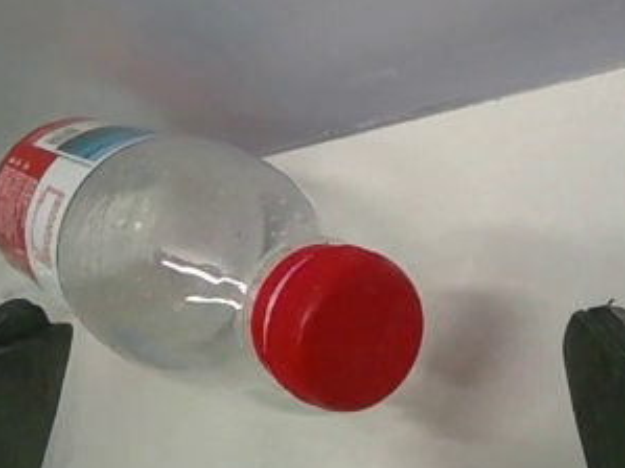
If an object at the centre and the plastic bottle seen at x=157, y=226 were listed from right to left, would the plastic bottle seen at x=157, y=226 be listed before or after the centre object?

after

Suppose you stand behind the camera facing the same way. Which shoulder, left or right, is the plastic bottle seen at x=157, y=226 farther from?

right

